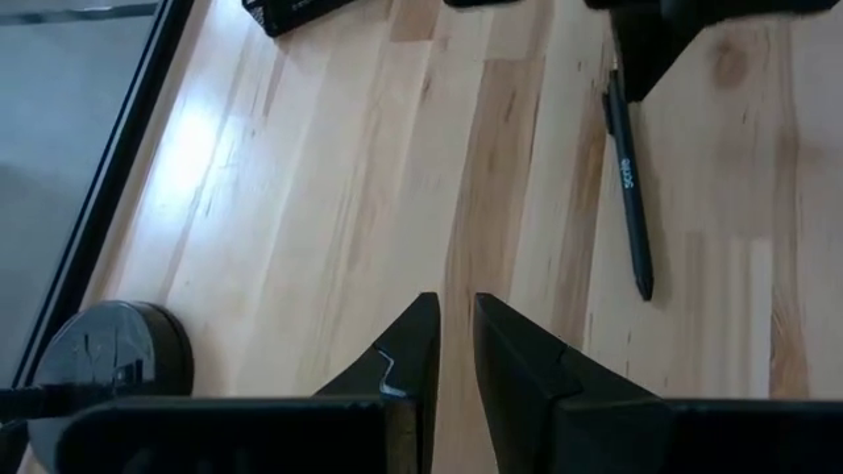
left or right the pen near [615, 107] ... right
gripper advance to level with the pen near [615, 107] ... 18 centimeters
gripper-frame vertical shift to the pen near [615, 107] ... up: 4 centimeters
